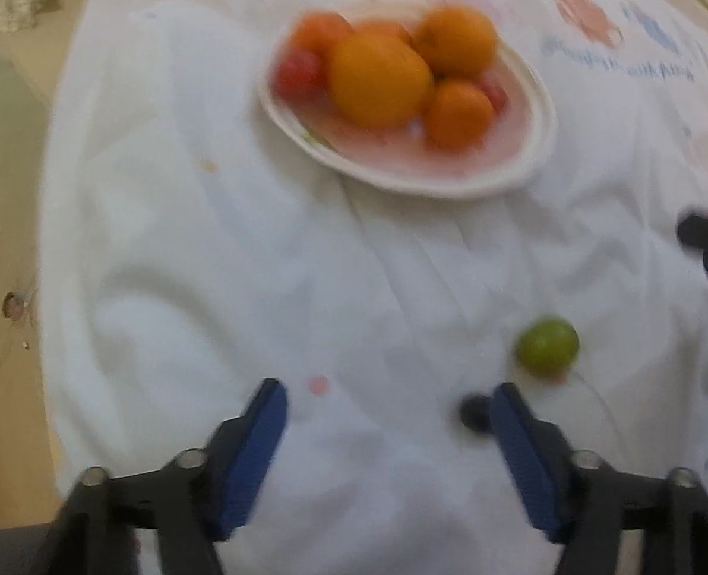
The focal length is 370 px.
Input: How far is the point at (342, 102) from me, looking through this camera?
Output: approx. 0.190 m
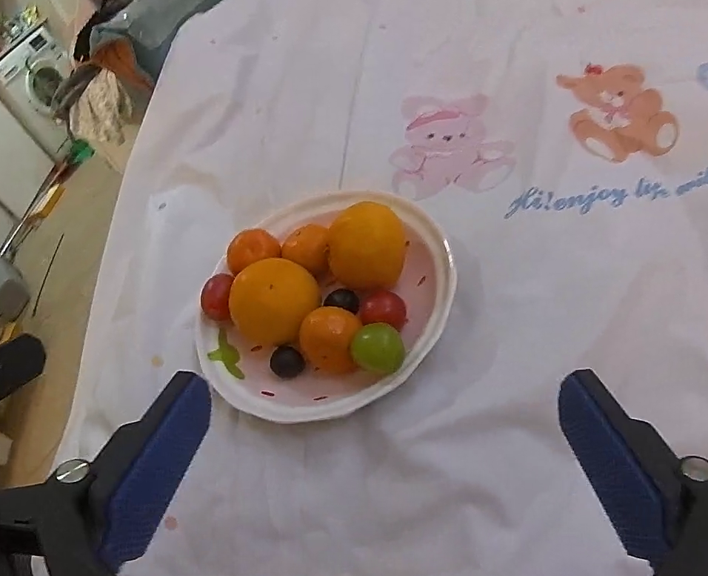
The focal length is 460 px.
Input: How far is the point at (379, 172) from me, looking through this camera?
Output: approx. 0.401 m
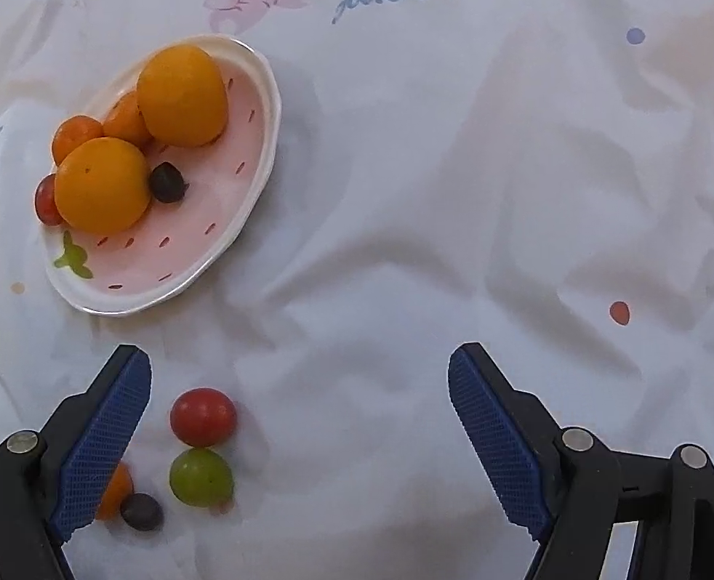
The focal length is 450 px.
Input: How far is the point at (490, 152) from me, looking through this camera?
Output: approx. 0.192 m
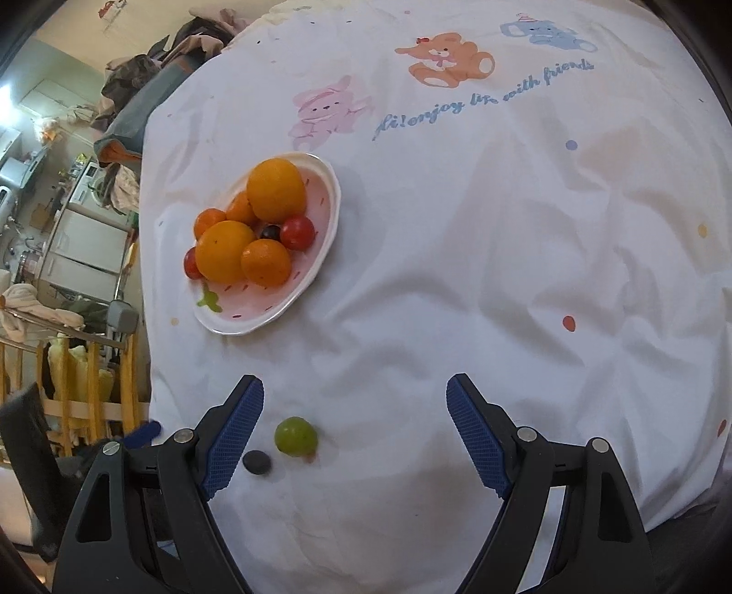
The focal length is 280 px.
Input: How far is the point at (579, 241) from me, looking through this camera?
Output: approx. 0.133 m
